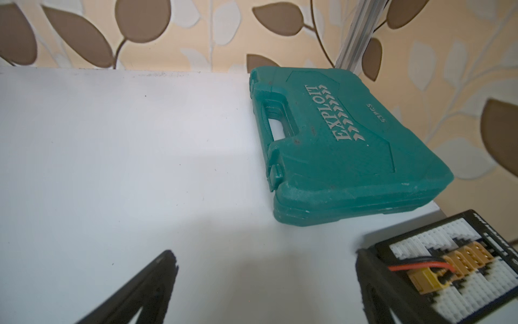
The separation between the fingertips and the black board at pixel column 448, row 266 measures 0.166 m.
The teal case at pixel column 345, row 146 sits 0.199 m from the camera.
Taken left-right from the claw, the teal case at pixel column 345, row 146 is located 0.090 m right.
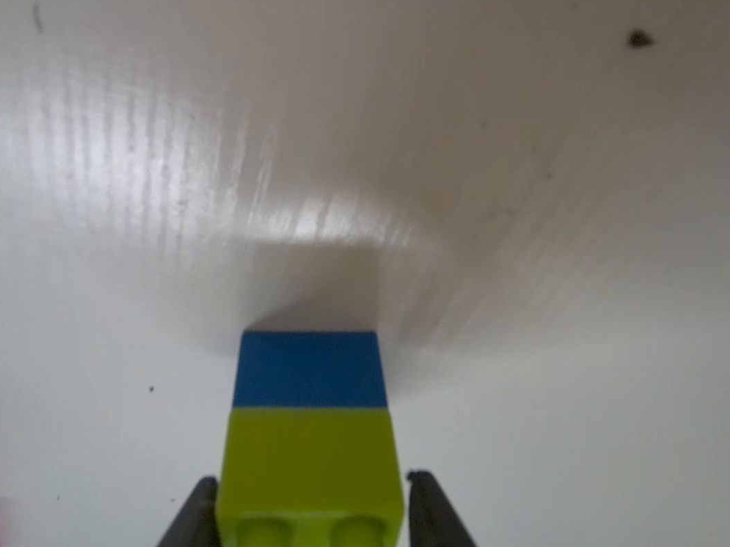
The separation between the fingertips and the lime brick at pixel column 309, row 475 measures 0.017 m.
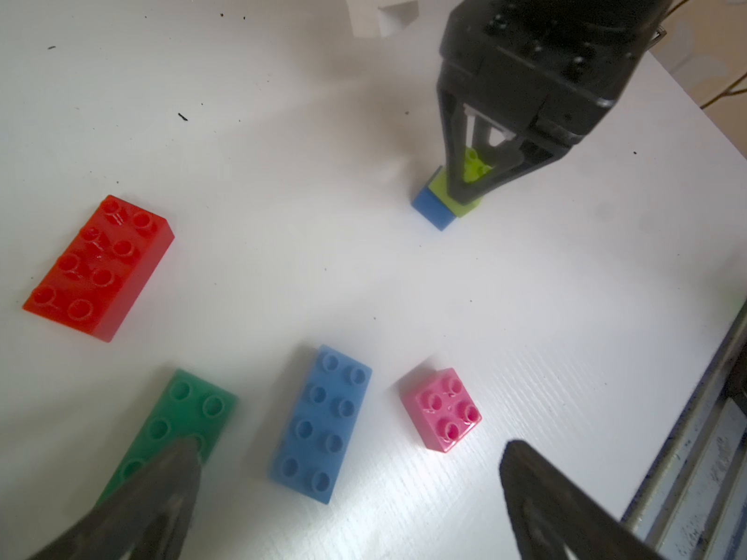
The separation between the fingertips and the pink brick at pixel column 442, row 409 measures 0.095 m.
